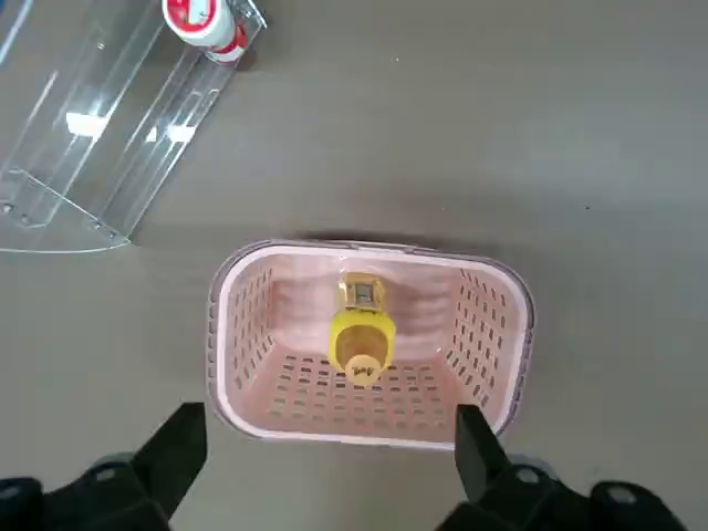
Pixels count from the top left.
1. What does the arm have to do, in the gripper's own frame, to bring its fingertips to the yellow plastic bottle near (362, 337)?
Right 1.0 cm, down 3.5 cm, forward 21.6 cm
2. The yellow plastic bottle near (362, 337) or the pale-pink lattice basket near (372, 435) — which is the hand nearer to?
The yellow plastic bottle
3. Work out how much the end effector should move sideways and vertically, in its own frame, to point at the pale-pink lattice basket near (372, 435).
Right 2.0 cm, down 14.8 cm
